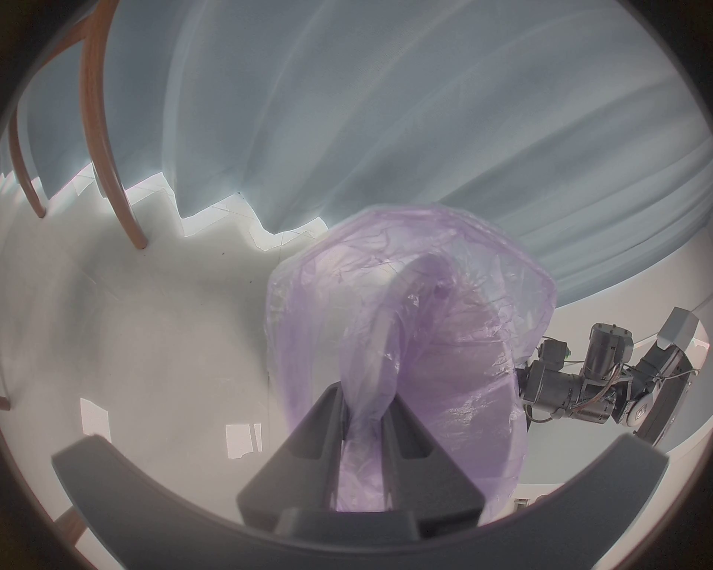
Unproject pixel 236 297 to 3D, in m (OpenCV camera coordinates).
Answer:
(-0.234, 0.023, 0.336)

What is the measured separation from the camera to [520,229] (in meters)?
0.440

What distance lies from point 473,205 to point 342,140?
346mm

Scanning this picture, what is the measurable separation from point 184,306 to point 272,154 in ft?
0.995

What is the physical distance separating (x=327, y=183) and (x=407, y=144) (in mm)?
159

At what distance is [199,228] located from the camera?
322 mm

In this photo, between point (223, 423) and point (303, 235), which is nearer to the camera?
point (223, 423)

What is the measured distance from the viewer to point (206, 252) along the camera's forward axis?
321 mm

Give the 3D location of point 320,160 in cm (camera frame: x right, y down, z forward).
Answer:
(-5.1, -17.5, 23.8)

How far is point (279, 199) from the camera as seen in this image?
0.309 metres

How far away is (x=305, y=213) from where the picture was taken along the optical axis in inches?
14.94

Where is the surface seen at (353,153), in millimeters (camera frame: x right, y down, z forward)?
(-6, -214, 273)

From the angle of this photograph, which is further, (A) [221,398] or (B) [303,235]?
(B) [303,235]

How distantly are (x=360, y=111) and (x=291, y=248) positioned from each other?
1.105 ft

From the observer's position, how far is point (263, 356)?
1.083 ft

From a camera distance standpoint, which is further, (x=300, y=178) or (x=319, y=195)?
(x=319, y=195)

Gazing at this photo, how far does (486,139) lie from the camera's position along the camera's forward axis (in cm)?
20.9

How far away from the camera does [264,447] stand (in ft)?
0.839

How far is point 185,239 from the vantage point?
0.298 meters

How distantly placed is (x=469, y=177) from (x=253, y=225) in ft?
1.470

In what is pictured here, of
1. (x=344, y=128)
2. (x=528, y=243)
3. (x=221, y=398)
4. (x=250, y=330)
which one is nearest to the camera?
(x=344, y=128)

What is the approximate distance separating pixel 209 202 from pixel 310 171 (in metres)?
0.228

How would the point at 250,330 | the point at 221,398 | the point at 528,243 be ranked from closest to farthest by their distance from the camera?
the point at 221,398
the point at 250,330
the point at 528,243
